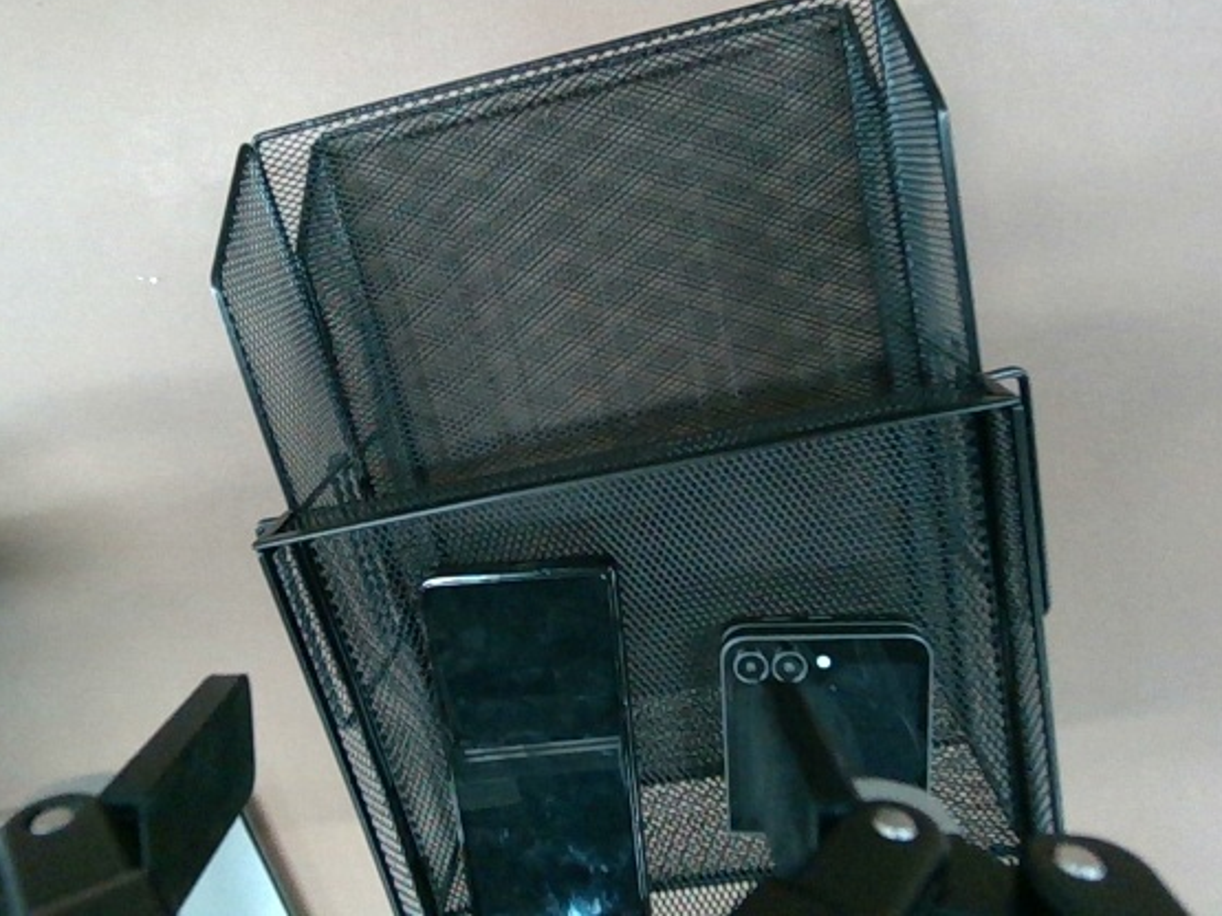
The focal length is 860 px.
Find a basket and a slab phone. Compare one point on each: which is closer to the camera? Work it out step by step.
Basket: pixel (606, 300), depth ≈ 40.5 cm
Slab phone: pixel (529, 740), depth ≈ 31.7 cm
Compare the depths: 31.7 < 40.5
Closer: slab phone
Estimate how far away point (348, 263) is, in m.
0.399
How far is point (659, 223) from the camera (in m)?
0.394
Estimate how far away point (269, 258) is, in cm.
32.7
